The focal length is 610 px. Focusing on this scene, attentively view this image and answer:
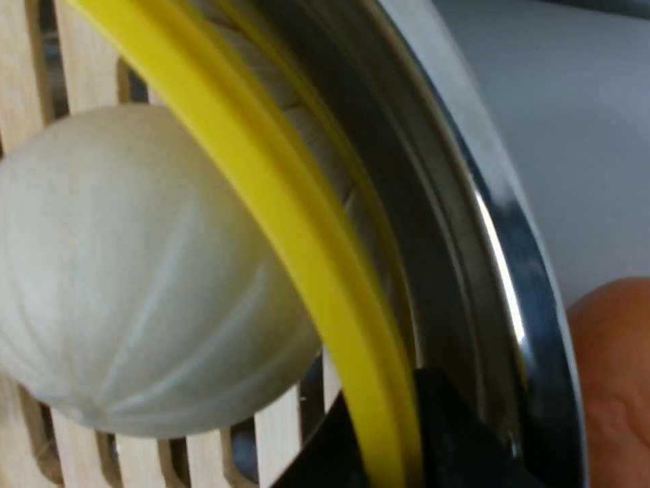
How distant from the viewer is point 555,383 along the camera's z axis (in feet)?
0.289

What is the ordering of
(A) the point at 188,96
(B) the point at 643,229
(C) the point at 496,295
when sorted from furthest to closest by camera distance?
(B) the point at 643,229 > (C) the point at 496,295 > (A) the point at 188,96

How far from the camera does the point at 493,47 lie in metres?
0.153

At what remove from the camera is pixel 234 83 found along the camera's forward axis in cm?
6.8

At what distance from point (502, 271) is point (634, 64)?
89 mm

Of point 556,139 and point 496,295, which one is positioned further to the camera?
point 556,139

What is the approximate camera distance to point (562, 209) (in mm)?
151

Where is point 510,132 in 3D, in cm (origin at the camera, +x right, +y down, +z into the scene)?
(4.7, -2.8, 15.3)

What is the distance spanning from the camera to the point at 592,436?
10.3cm

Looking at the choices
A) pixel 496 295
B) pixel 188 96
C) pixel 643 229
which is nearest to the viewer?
pixel 188 96

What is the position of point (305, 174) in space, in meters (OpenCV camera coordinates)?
(-0.002, -0.008, 0.070)

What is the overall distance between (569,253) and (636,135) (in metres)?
0.033

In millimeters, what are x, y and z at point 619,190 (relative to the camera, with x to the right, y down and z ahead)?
(73, -13, 147)

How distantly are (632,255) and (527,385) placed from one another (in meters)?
0.076

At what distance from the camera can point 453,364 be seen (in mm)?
102

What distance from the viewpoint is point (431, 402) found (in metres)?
0.096

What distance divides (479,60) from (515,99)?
0.013 meters

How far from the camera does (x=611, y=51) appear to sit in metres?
0.146

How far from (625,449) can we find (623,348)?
18mm

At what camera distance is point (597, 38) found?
0.481ft

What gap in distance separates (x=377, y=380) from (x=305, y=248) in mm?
18

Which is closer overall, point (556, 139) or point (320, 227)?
point (320, 227)

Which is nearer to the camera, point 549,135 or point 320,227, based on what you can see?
point 320,227
